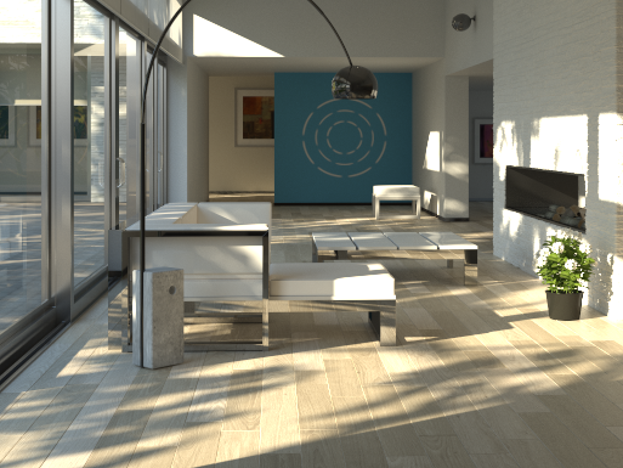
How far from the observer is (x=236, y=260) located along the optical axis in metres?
5.84

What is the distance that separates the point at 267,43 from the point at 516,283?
22.3ft

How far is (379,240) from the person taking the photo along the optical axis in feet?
28.6

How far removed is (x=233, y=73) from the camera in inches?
706

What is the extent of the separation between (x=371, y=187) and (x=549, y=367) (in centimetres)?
1250

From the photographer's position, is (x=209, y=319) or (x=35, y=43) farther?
(x=209, y=319)

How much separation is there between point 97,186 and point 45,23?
170cm

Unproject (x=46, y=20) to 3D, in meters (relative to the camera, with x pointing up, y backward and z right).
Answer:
(1.28, -6.43, -1.59)

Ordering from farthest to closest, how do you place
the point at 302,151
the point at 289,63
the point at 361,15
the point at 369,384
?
1. the point at 302,151
2. the point at 289,63
3. the point at 361,15
4. the point at 369,384

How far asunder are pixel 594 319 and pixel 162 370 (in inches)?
113

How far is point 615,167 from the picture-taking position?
6.65m

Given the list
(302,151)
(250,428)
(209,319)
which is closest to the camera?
(250,428)

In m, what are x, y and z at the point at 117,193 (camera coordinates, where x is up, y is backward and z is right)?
(0.32, -8.48, -1.52)

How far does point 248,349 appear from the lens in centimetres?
580

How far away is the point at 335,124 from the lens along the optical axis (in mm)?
17670

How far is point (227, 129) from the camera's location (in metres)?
21.4

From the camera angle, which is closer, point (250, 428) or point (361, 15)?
point (250, 428)

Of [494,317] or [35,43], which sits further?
[494,317]

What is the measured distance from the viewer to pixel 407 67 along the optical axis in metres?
16.3

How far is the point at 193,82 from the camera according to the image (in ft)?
50.1

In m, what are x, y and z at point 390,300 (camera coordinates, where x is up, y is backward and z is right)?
(-0.36, -5.89, 0.43)

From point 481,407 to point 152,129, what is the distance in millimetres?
8103

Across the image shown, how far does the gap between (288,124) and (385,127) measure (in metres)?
1.61
